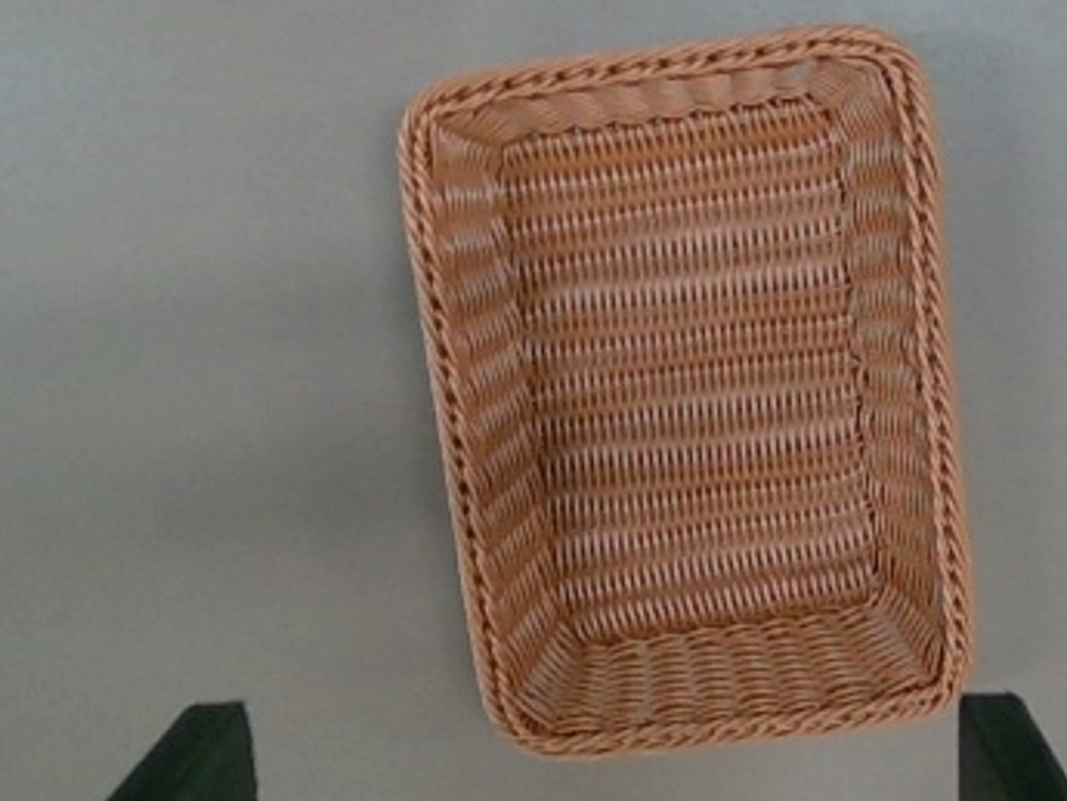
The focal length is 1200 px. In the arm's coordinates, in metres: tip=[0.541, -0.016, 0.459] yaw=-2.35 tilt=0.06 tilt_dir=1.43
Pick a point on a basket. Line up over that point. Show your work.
Basket: pixel (675, 245)
Where the gripper would land: (700, 267)
Gap right in the image ≈ -0.013 m
Gap up in the image ≈ 0.011 m
Image right, in the arm's axes = (cos(yaw), sin(yaw)) = (cos(-2.35), sin(-2.35)) = (-0.703, -0.711)
Image up, in the arm's axes = (-sin(yaw), cos(yaw)) = (0.711, -0.703)
Move = gap right × image right + gap up × image up = -0.013 × (-0.703, -0.711) + 0.011 × (0.711, -0.703) = (0.017, 0.002) m
Goal = tip + move = (0.541, -0.016) + (0.017, 0.002) = (0.558, -0.014) m
Distance to move = √(0.017² + 0.002²) = 0.017 m
Lined up before moving (within 0.02 m)? 0.017 < 0.02, so yes
